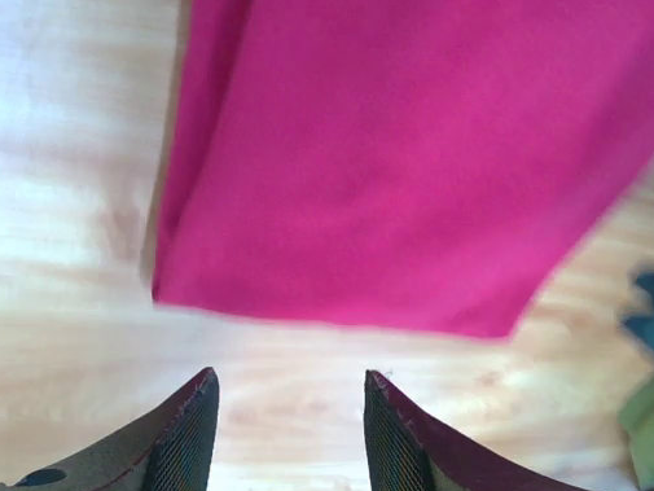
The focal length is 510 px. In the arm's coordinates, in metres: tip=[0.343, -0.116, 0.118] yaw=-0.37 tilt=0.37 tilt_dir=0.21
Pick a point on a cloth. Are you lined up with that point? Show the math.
Cloth: pixel (390, 161)
Going straight down, the gripper lands at: (229, 244)
Offset right in the picture ≈ 0.068 m
Offset up in the picture ≈ 0.030 m
Picture right, in the arm's axes = (cos(yaw), sin(yaw)) = (cos(-0.37), sin(-0.37)) = (0.932, -0.362)
Picture up, in the arm's axes = (-sin(yaw), cos(yaw)) = (0.362, 0.932)
Move = offset right * picture right + offset up * picture up = 0.068 * (0.932, -0.362) + 0.030 * (0.362, 0.932) = (0.074, 0.003) m
New position = tip + move = (0.343, -0.116) + (0.074, 0.003) = (0.417, -0.113) m
Length of the move = sqrt(0.074^2 + 0.003^2) = 0.074 m
Lined up (within 0.02 m)? 0.074 >= 0.02, so no
